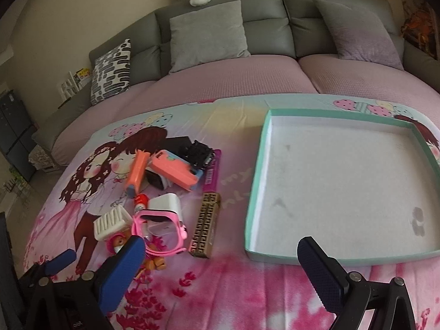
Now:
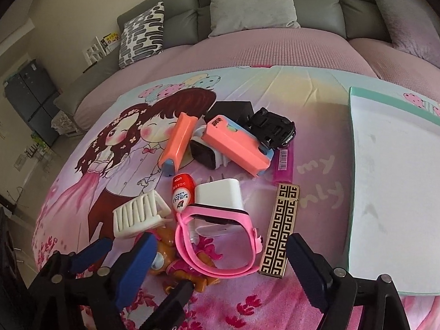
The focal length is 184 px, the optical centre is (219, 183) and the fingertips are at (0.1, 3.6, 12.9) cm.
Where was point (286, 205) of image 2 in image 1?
[207, 207]
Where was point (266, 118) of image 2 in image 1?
[197, 147]
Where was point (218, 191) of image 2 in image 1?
[162, 202]
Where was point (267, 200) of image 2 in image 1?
[198, 206]
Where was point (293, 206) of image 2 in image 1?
[212, 207]
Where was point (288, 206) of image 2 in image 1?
[209, 207]
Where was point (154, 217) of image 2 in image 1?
[120, 221]
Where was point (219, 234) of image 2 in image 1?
[165, 232]
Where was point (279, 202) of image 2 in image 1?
[202, 205]
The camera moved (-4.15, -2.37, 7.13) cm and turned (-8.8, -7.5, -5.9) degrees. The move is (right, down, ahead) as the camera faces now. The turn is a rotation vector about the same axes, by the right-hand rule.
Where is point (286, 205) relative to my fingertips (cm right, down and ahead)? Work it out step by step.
Match in image 1: (207, 207)
Lens distortion: small
Corrected for the turn = (207, 207) rotated by (8.8, 7.5, 5.9) degrees = (230, 178)
Shift in x = 230 - 286 = -56 px
Pixels from centre = 230 - 219 = 11 px
Depth = (focal length * move right - pixels from centre * move ahead) / shift = (184 * (-4.15) - 11 * 7.13) / (-56) = (-763.6 - 78.43) / (-56) = -842.03 / (-56) = 15.0 cm
Right of the camera ~ 5.7 cm
Down from the camera ~ 1.9 cm
From the fingertips = (right, down, depth) - fingertips = (5.7, 1.9, 15.0) - (0.1, 3.6, 12.9) = (5.6, -1.7, 2.1) cm
Would closing now pinch that exact spot? no
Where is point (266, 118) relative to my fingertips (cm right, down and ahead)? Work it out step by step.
Match in image 1: (197, 147)
Lens distortion: too large to triangulate
Depth by eye ~ 18.4 cm
Right of the camera ~ 5.0 cm
Down from the camera ~ -7.1 cm
From the fingertips = (right, down, depth) - fingertips = (5.0, -7.1, 18.4) - (0.1, 3.6, 12.9) = (4.9, -10.7, 5.5) cm
Would closing now pinch that exact spot? no
